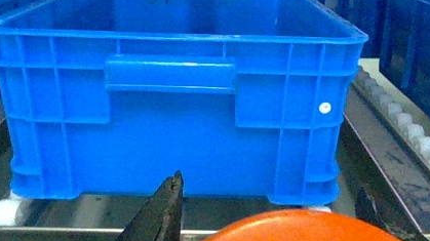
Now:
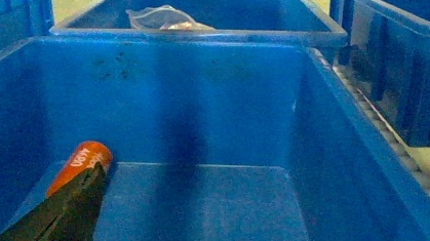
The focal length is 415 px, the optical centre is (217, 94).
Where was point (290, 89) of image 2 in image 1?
[274, 9]
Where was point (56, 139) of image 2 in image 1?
hidden
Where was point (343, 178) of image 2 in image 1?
[299, 31]
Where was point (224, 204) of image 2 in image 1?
hidden
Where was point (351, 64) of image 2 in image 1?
hidden
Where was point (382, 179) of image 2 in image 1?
[311, 9]
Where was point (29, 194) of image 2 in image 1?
hidden
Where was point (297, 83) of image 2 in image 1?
[278, 4]
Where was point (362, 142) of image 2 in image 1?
[305, 1]
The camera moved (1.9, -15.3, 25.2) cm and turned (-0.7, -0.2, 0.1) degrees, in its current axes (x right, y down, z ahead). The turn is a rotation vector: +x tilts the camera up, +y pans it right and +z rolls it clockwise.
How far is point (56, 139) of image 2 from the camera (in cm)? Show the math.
In image 1: hidden, so can't triangulate
Depth by eye: about 49.5 cm
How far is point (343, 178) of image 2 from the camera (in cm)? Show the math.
In image 1: (299, 31)
Lens distortion: small
Without the rotation = (299, 31) rotated by (0.7, 0.2, -0.1) degrees = (301, 26)
Disparity in y = 26 - 178 = -152 px
Pixels from centre = 26 - 94 = -68 px
Depth = (focal length * move down - pixels from centre * move ahead) / disparity = (415 * (-15.3) - (-68) * 25.2) / (-152) = (-6349.5 - (-1713.6)) / (-152) = -4635.9 / (-152) = 30.5 cm
